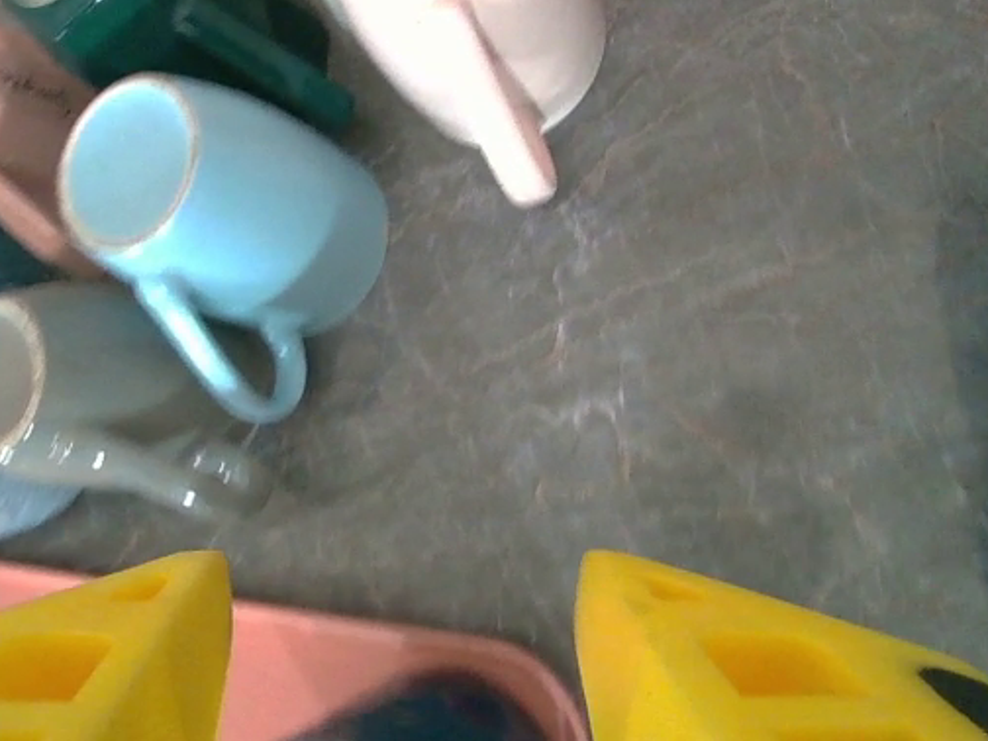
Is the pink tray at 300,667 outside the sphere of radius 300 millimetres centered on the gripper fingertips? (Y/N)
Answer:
N
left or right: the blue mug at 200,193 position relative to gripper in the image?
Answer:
left
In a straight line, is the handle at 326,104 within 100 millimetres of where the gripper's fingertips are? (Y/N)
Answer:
N
